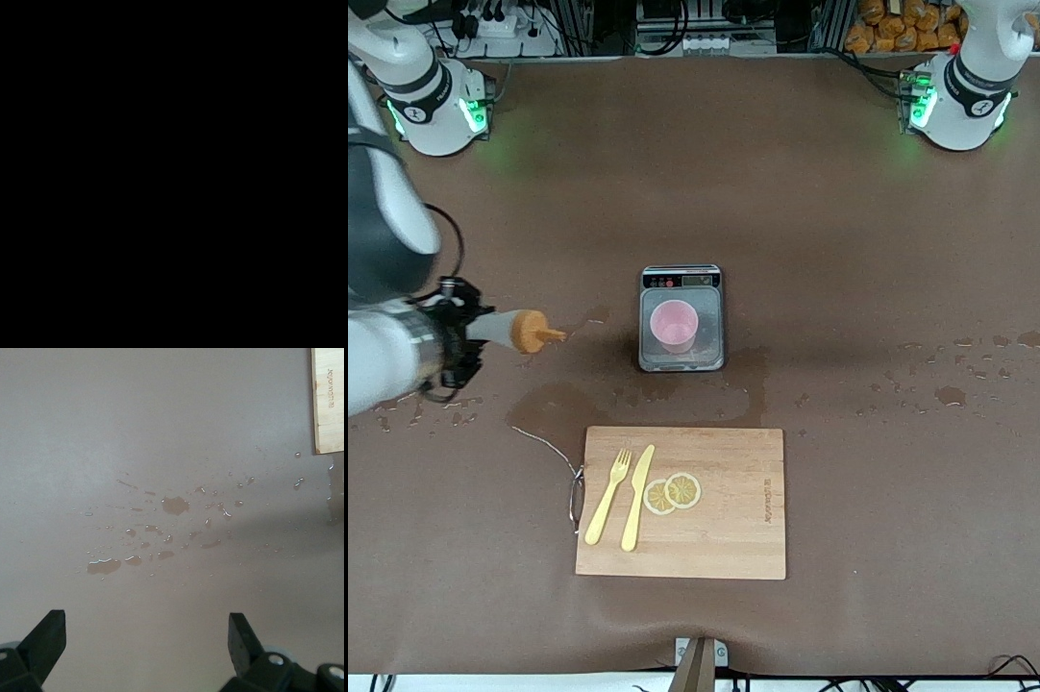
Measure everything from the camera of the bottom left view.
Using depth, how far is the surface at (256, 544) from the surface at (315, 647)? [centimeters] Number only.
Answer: 28.8
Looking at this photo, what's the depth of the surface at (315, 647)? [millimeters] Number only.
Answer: 638
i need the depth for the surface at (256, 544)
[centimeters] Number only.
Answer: 59.5
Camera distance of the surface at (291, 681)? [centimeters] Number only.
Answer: 9.8
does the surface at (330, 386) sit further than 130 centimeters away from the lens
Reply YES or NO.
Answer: NO
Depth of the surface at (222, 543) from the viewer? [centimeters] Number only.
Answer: 59.2
